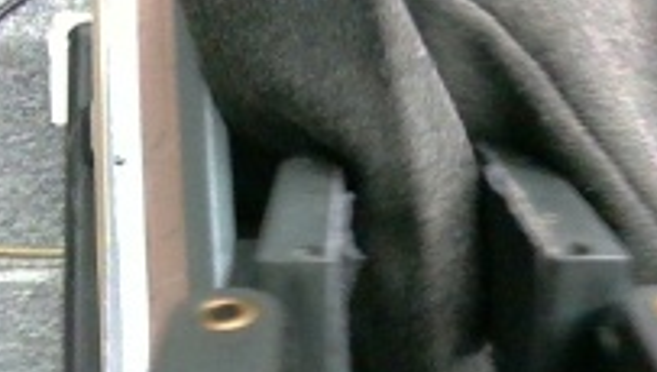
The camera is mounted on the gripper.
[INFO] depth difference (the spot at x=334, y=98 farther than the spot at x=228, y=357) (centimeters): 3
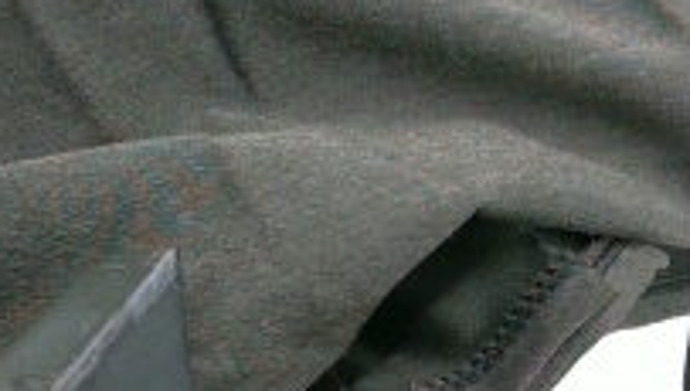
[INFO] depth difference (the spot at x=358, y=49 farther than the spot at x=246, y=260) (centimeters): 5
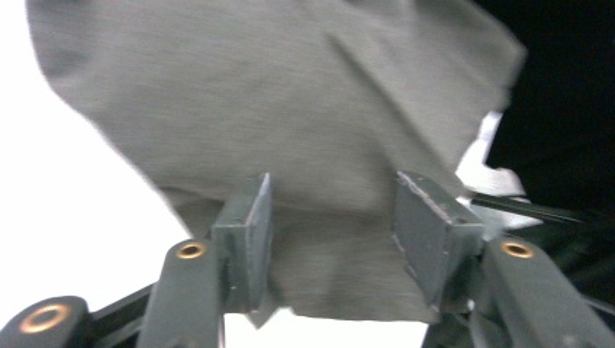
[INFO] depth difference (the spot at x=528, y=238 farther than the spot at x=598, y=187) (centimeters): 21
